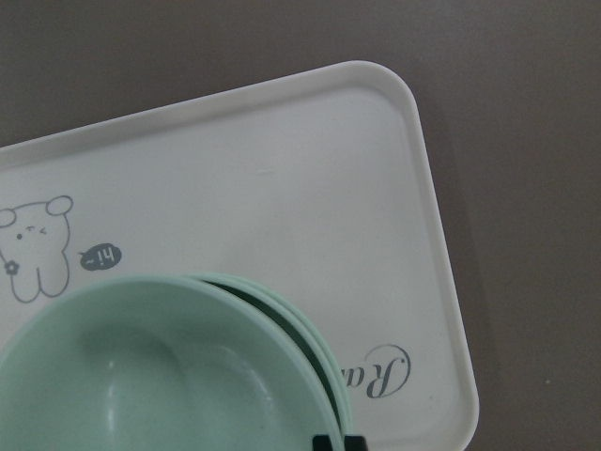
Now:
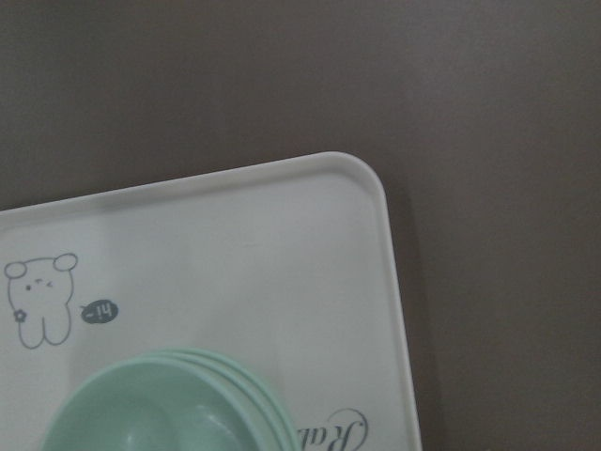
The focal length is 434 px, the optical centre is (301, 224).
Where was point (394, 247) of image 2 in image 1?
[430, 163]
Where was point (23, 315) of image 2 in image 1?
[15, 267]
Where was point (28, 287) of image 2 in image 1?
[19, 236]
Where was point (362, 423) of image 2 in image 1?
[403, 359]
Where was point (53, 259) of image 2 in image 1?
[46, 203]
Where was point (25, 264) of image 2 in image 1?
[14, 211]
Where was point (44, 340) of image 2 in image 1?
[40, 293]
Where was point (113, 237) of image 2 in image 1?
[111, 174]
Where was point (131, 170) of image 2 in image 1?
[129, 99]
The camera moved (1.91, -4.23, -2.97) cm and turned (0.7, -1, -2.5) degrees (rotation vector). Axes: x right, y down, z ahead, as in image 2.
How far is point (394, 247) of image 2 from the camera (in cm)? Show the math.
Same point in image 1: (430, 163)
Lens distortion: small
Without the rotation = (430, 163) rotated by (-0.7, 1, 2.5) degrees = (441, 174)
Shift in y = 174 - 247 = -73 px
Pixels from centre = 174 - 224 = -50 px
Depth = (focal length · move down - pixels from centre · move ahead) / shift = (434 · (-4.23) - (-50) · (-2.97)) / (-73) = (-1835.82 - 148.5) / (-73) = -1984.32 / (-73) = 27.2 cm
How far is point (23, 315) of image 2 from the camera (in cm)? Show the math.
Same point in image 1: (15, 267)
Lens distortion: small
Without the rotation = (15, 267) rotated by (-0.7, 1, 2.5) degrees = (24, 260)
Shift in y = 260 - 315 = -55 px
Pixels from centre = 260 - 224 = 36 px
Depth = (focal length · move down - pixels from centre · move ahead) / shift = (434 · (-4.23) - 36 · (-2.97)) / (-55) = (-1835.82 - (-106.92)) / (-55) = -1728.9 / (-55) = 31.4 cm
